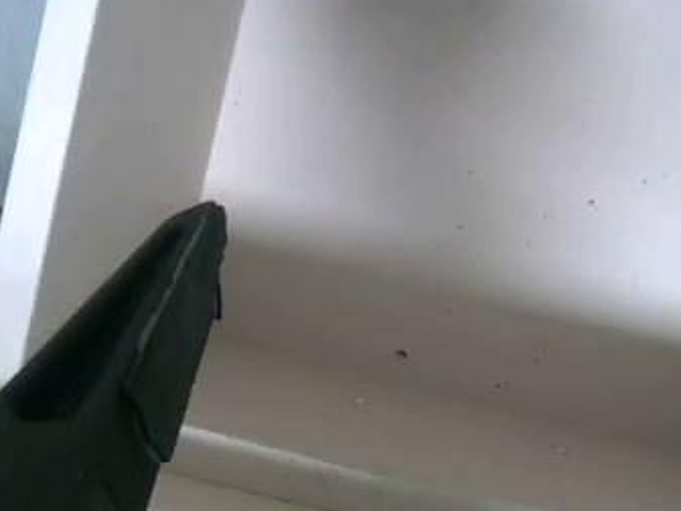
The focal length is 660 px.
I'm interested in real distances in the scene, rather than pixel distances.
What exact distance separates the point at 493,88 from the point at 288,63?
0.114 metres

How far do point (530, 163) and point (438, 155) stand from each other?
5.1cm

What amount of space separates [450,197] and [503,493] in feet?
0.573

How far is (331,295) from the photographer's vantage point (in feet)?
1.244

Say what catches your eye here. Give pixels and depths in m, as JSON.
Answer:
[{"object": "bare drawer floor", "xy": [538, 120], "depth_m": 0.351}]

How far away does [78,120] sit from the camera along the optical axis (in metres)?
0.268

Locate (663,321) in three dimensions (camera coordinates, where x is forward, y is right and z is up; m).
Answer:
(0.348, 0.179, -0.037)

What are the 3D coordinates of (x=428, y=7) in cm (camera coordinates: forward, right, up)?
(35.3, 4.8, 13.5)

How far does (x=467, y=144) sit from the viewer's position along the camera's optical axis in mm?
362

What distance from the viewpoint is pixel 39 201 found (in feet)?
0.873

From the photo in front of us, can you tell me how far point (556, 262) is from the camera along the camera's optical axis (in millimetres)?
359

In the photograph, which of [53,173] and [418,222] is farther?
[418,222]

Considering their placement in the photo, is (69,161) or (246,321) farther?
(246,321)

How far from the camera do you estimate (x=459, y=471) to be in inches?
10.17

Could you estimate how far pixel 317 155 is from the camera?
0.377m

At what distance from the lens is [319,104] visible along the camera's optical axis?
0.374 metres

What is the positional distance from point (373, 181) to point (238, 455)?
178 millimetres
